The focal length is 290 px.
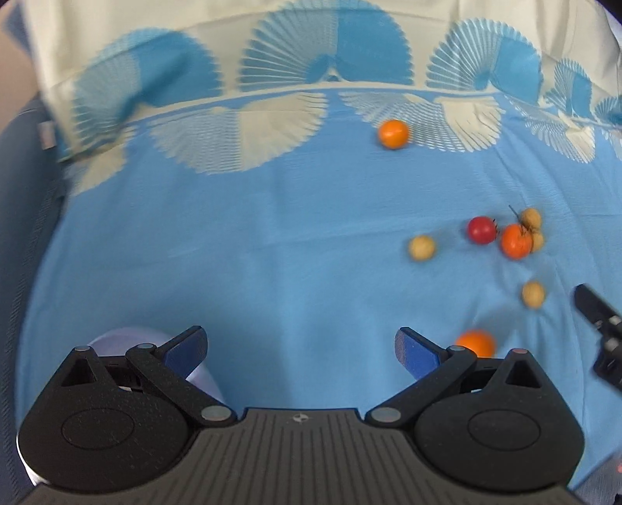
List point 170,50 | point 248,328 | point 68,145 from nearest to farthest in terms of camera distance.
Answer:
point 248,328
point 170,50
point 68,145

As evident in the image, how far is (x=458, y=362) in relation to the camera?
0.082m

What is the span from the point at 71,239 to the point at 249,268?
0.891ft

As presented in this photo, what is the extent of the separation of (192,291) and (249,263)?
0.063 m

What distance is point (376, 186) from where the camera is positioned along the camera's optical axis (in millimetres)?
306

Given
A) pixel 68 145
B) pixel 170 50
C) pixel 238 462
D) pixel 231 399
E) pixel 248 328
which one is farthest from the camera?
pixel 68 145

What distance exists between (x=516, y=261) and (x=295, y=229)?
24.3cm

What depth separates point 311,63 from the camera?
14.10 inches

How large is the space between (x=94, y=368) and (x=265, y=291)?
195mm

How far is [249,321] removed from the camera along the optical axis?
0.251 m

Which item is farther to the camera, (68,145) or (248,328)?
(68,145)

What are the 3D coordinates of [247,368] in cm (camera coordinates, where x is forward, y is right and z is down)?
(23.2, -4.8, 9.3)

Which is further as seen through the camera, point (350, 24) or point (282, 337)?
point (350, 24)

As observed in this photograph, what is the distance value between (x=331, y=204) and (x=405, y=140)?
0.424 ft

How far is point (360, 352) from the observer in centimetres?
22.9

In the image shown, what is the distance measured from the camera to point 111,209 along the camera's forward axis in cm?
31.8

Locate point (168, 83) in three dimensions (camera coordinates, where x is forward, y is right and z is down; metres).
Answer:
(0.339, -0.201, -0.263)

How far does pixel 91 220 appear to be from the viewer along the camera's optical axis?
1.030ft

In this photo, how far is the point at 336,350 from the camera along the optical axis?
232 mm

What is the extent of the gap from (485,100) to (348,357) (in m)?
0.459

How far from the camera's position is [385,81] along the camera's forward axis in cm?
38.3

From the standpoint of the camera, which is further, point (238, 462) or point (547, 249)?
point (547, 249)

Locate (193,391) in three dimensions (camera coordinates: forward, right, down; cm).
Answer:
(6.8, -3.0, 3.6)
